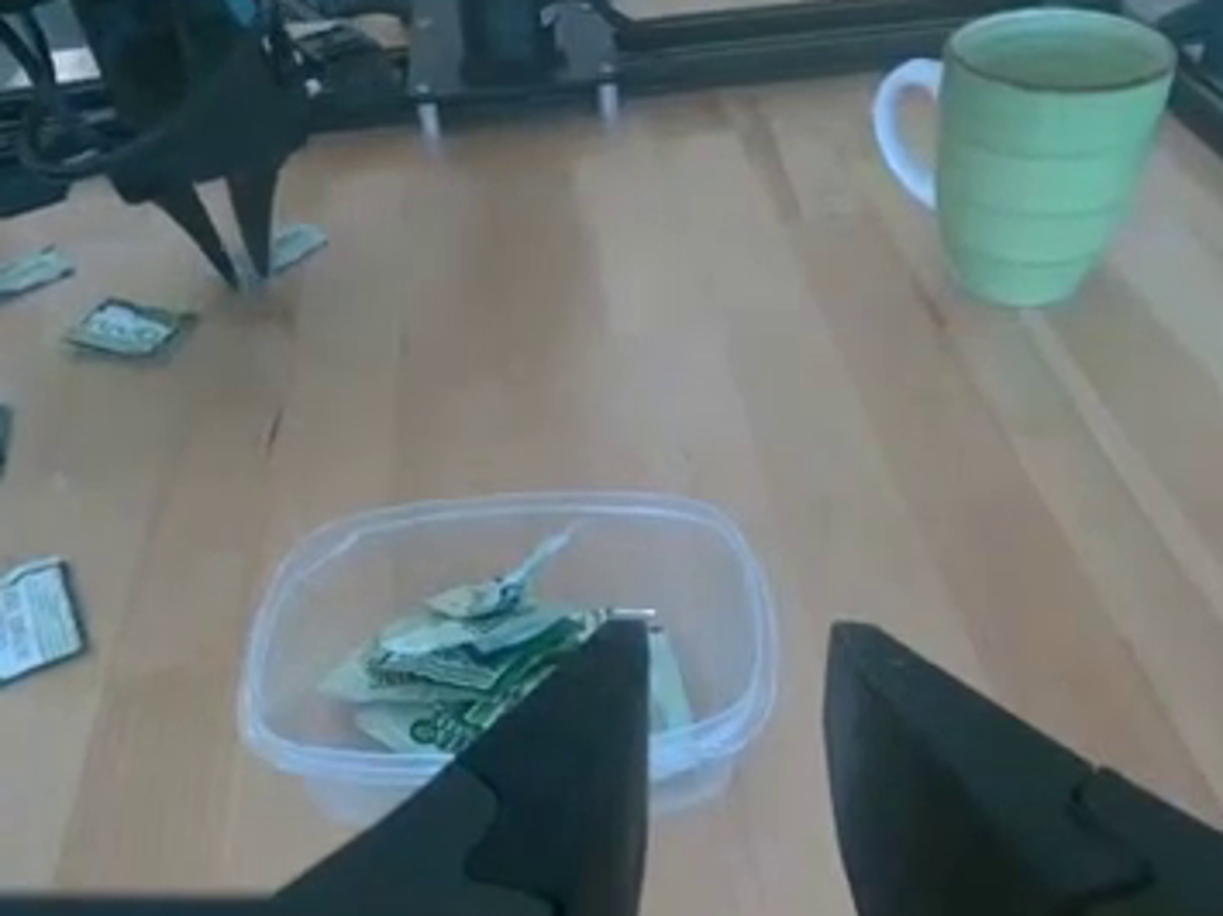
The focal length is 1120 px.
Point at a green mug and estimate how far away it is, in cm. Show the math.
Location: (1052, 84)
Edges: (960, 279), (1051, 8)
Apparent span = √((1051 - 960)² + (279 - 8)²) = 286 px
Physical span ≈ 11.6 cm
Distance from the camera = focal length × physical span / apparent span = 1120 × 11.6 / 286 = 45.4 cm
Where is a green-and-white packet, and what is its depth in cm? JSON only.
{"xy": [18, 618], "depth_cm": 38.6}
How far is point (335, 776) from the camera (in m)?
0.287
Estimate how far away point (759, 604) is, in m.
0.317
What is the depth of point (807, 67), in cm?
68.5
